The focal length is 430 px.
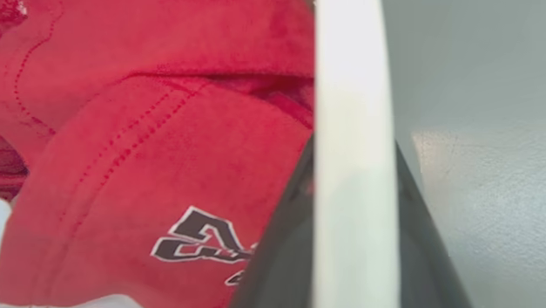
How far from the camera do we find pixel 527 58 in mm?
174

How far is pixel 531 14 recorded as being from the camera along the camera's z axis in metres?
0.175

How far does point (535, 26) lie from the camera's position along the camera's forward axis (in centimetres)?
17.4

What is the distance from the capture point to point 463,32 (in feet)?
0.604
